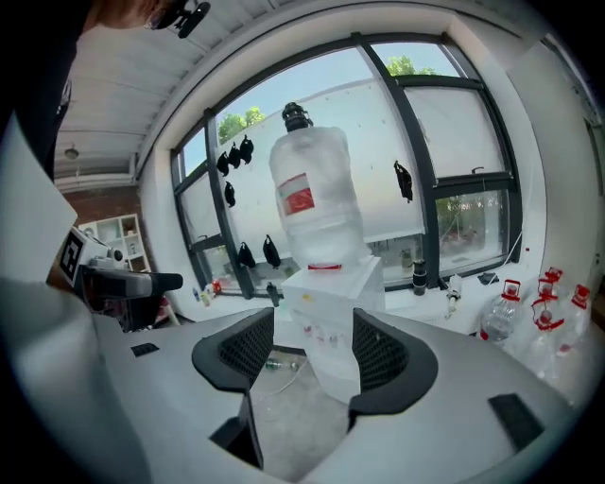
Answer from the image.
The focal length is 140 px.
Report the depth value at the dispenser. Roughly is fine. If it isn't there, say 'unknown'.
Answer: approx. 37 centimeters
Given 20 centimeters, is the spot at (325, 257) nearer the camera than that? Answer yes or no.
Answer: no
